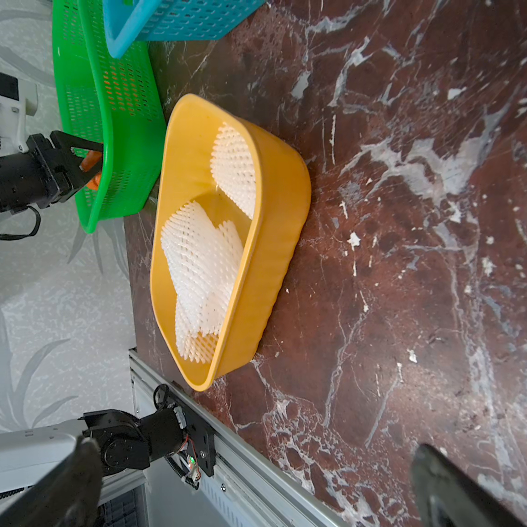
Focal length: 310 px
Before grasping the blue perforated plastic basket at (135, 20), what lateral and vertical alignment move is needed?
[1] left: 9 cm; up: 15 cm
[2] right: 9 cm; up: 15 cm
[3] right: 9 cm; down: 15 cm
[4] left: 9 cm; down: 15 cm
[1] left: 9 cm; up: 15 cm
Please say if the yellow tray at (270, 235) is on the left or right of the tool.
[1] left
[2] right
[2] right
For a straight-on approach to the green perforated plastic basket at (107, 93), what lateral and vertical repositioning does the gripper need first?
[1] left: 18 cm; down: 11 cm
[2] left: 18 cm; up: 11 cm
[3] right: 18 cm; down: 11 cm
[4] right: 18 cm; up: 11 cm
[2] left: 18 cm; up: 11 cm
What is the projected distance from the fingertips to the green perforated plastic basket at (107, 93) along the approach direction?
[1] 22 cm
[2] 37 cm
[2] 37 cm
From the fingertips, how far forward (along the gripper axis) is the yellow tray at (270, 235)?
[1] 15 cm
[2] 34 cm
[1] 15 cm
